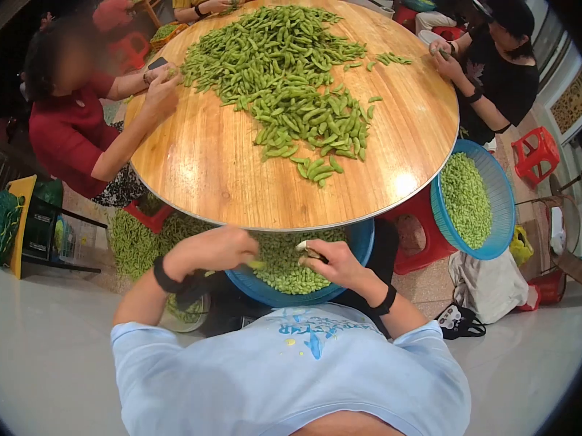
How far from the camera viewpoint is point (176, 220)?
1.123 meters

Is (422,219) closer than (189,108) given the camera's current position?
No

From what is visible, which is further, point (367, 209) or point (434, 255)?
point (434, 255)

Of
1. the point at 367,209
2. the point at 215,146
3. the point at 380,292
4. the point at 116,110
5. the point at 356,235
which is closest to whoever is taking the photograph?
the point at 380,292

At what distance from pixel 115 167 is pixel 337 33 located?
83.7 centimetres

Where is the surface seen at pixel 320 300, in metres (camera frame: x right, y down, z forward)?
(0.072, 0.197, 0.511)

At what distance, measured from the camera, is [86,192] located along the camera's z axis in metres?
0.648

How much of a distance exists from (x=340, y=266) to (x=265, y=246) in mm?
355

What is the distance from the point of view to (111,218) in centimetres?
126.5

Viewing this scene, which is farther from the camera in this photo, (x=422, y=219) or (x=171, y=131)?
(x=422, y=219)

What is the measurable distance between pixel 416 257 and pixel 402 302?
0.569 meters

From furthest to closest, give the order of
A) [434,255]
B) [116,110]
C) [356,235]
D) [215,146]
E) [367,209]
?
[116,110]
[434,255]
[356,235]
[215,146]
[367,209]

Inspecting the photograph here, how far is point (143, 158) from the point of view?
489mm

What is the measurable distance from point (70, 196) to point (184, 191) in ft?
6.951

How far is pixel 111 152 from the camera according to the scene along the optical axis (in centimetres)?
43.9

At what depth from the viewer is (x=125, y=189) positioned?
707mm

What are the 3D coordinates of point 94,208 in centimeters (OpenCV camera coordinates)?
(-165.3, -6.3, 134.5)

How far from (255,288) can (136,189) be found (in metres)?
0.636

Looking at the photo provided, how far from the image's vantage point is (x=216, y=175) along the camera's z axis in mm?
461

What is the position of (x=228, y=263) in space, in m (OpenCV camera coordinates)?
(-0.090, 0.066, 0.311)

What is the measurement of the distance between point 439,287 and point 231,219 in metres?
1.191

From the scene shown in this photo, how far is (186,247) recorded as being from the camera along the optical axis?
0.285 metres

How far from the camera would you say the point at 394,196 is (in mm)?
424
